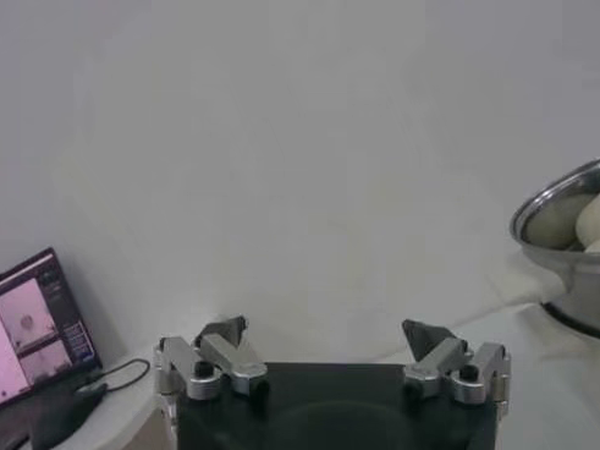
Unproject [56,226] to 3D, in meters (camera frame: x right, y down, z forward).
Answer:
(-0.476, 0.004, 0.794)

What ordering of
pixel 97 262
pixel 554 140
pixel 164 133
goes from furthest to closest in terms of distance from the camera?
pixel 97 262 > pixel 164 133 > pixel 554 140

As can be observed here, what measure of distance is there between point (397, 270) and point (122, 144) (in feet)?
1.801

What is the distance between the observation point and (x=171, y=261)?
0.766 metres

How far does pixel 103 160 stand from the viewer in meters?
0.758

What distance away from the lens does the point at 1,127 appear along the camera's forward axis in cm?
78.1

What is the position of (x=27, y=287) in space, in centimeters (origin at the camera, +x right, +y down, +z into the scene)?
(-51.8, 11.9, 76.9)

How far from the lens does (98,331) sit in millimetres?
812

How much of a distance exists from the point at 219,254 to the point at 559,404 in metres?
0.557

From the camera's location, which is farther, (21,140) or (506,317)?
(21,140)

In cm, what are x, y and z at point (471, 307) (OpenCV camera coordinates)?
(29.5, 14.2, 68.3)

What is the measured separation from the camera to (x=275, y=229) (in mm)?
723

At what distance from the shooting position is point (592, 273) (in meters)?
0.278

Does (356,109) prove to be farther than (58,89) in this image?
No

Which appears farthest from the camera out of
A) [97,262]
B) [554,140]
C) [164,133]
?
[97,262]

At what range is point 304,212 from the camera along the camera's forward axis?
70.9 centimetres

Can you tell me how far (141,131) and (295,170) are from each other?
0.293 meters

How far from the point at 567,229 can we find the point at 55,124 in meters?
0.846

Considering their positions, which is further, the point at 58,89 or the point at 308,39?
the point at 58,89

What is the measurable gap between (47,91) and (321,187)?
545 millimetres

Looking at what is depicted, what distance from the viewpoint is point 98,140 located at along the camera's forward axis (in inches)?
29.65

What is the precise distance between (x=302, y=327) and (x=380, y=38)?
513 millimetres

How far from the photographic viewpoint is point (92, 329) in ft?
2.664
